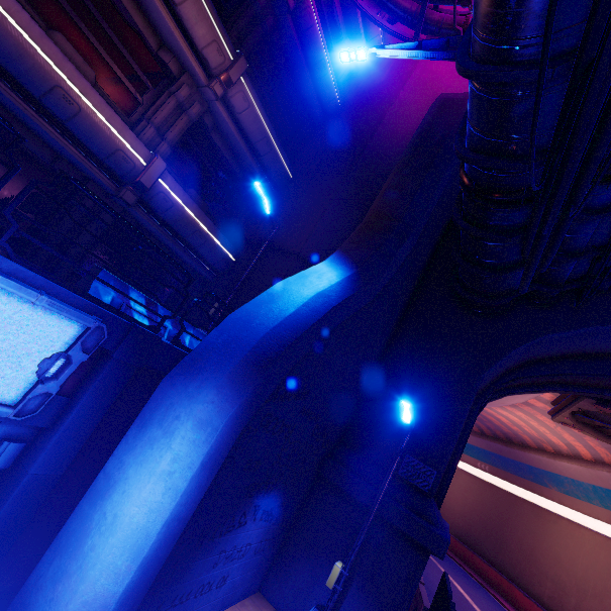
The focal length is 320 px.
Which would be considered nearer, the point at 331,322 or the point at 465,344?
the point at 331,322

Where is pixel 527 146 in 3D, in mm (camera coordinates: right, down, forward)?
(3725, -2652, 5481)

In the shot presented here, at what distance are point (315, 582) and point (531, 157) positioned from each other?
10.4 metres

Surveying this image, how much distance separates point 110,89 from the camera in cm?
942

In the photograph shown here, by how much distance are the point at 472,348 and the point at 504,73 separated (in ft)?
25.0

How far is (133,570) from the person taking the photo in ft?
13.6

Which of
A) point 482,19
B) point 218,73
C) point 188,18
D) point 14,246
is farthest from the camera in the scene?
point 218,73

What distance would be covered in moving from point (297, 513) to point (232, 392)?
6.52m

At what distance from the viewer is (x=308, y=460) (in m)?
8.65

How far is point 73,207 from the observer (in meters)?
9.18

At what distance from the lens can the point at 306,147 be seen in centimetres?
1541

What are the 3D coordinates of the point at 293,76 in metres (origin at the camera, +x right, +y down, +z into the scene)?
(-0.53, -10.03, 14.38)

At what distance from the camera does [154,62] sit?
10.1 m

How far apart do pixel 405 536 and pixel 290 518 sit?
3.09 metres

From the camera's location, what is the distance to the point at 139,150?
9.36 meters

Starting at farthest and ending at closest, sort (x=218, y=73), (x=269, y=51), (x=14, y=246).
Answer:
(x=269, y=51) → (x=218, y=73) → (x=14, y=246)

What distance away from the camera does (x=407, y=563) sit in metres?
7.92

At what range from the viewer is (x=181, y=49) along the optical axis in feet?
32.4

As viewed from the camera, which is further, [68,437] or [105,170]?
[105,170]

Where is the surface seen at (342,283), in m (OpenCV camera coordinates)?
(0.79, -0.46, 6.87)

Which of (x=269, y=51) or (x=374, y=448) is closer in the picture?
(x=374, y=448)

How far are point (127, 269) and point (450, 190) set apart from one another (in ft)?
38.2

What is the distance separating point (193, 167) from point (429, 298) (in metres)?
9.86
